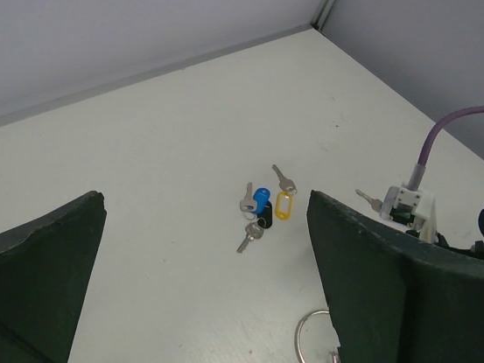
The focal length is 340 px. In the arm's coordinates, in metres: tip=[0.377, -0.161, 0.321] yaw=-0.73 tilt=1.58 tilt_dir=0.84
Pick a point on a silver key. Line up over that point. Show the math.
Silver key: at (254, 231)
Where the gripper would land: (160, 346)
Offset right in the image ≈ 0.117 m
Offset up in the image ≈ 0.150 m
Image right, in the arm's axes = (cos(yaw), sin(yaw)) = (cos(-0.73), sin(-0.73)) = (0.745, -0.667)
Image up, in the arm's axes = (-sin(yaw), cos(yaw)) = (0.667, 0.745)
Move = offset right × image right + offset up × image up = 0.117 × (0.745, -0.667) + 0.150 × (0.667, 0.745) = (0.187, 0.034) m
Target = tip + move = (0.377, -0.161) + (0.187, 0.034) = (0.564, -0.127) m
Length of the move = √(0.187² + 0.034²) = 0.190 m
Lined up before the move (within 0.02 m)? 0.190 ≥ 0.02, so no
